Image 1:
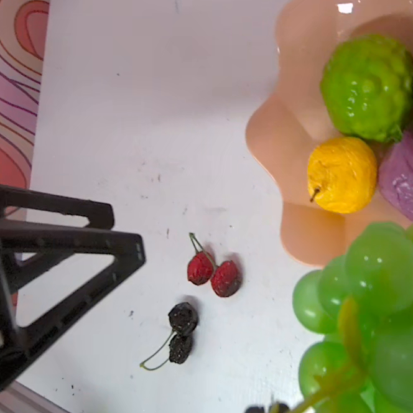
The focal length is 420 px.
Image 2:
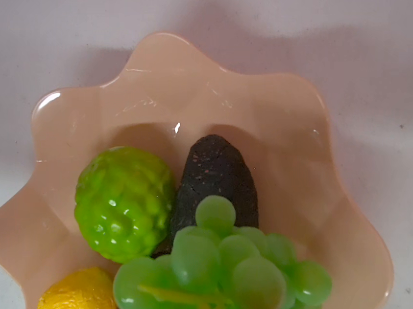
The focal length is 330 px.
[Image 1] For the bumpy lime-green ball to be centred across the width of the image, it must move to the left.
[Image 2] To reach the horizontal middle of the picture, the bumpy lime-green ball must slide right.
